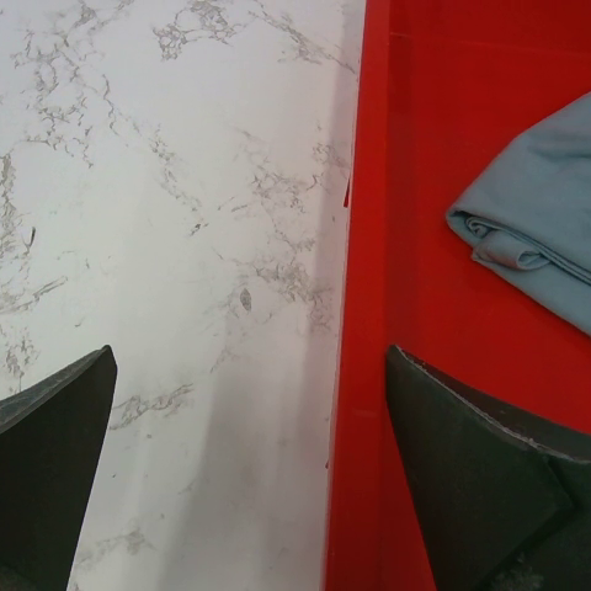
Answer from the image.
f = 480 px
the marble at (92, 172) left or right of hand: Left.
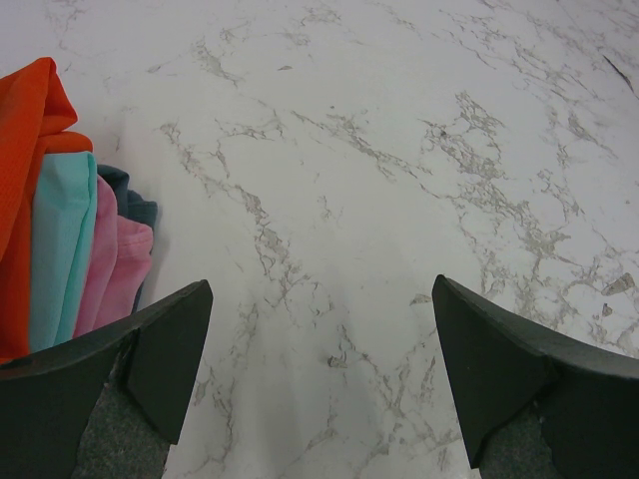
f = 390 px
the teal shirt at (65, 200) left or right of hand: Left.
